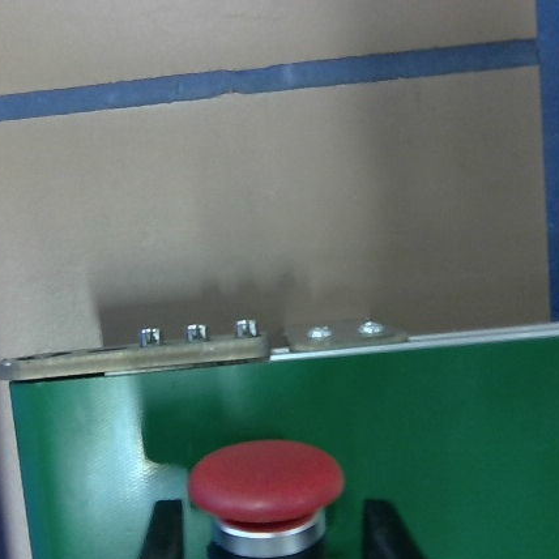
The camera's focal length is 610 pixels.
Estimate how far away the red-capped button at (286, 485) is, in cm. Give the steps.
Actual span ≈ 3.9 cm
Opposite edges: (190, 485), (342, 485)
Span in the image = 342 - 190 = 152 px
Depth = focal length * actual span / span in the image = 610 * 3.9 / 152 = 15.7 cm
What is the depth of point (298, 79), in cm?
23.3
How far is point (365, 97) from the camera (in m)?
0.232
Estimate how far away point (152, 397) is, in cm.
17.4
